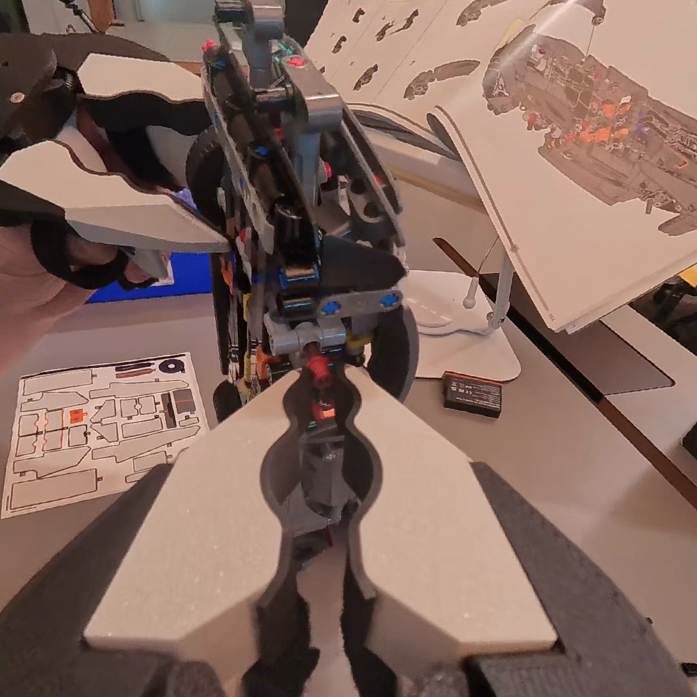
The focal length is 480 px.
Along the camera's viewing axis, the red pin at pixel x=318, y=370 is 13.5 cm out.
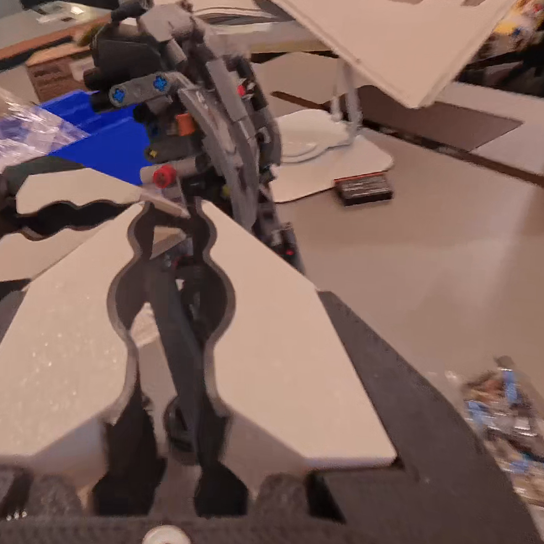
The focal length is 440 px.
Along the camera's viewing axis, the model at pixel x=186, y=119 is 14.5 cm out.
